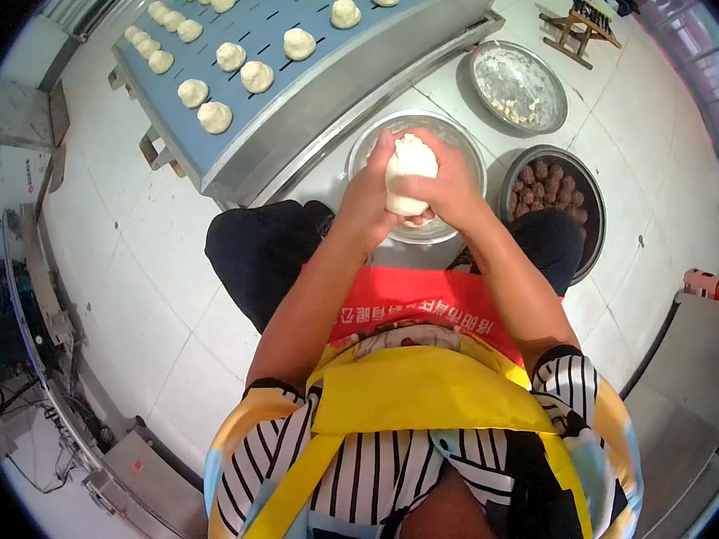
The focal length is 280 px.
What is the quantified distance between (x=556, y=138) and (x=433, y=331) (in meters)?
0.94

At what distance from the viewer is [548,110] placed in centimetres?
70.3

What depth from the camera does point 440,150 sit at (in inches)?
9.49

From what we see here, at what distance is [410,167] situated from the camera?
236 mm

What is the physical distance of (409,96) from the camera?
80.8 cm

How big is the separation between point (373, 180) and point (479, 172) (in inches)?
23.08

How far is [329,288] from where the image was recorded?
0.29m

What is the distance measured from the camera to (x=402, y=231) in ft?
2.64

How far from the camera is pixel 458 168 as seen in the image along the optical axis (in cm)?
23.9

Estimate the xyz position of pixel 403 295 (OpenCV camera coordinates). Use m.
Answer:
(0.080, 0.048, 0.495)

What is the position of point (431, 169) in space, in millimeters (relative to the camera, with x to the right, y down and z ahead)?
(68, -96, 244)

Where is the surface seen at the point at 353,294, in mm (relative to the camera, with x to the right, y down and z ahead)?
(-10, 44, 487)

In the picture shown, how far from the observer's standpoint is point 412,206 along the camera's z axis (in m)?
0.27

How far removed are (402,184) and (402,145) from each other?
40 millimetres

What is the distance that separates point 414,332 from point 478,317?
5.85 inches

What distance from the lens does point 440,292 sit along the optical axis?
49.6cm
